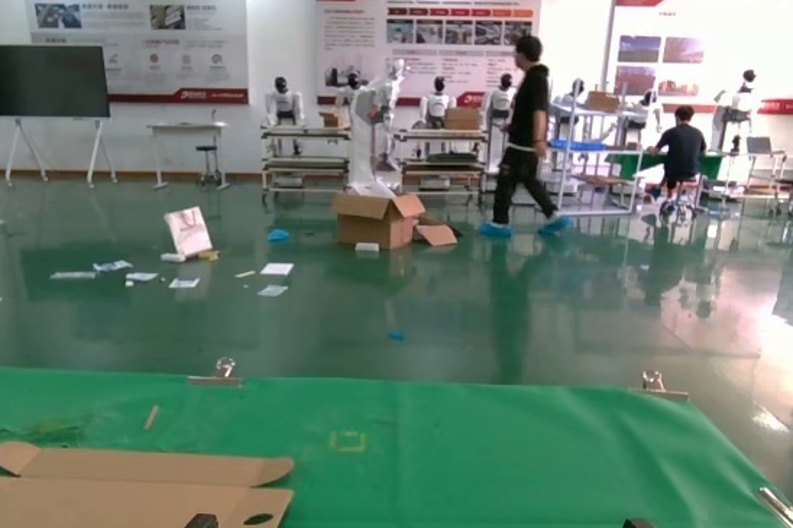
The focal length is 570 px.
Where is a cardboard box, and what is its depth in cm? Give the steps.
Pixel: (369, 219)
Edge pixels: (337, 219), (414, 221)
Size in pixels = sqrt((414 - 337)**2 + (221 - 219)**2) = 77 px
True size ~ 64.4 cm
Depth = focal length * true size / size in pixels = 570 * 64.4 / 77 = 476.7 cm
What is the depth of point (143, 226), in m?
5.39
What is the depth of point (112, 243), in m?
4.79
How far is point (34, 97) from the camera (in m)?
7.04
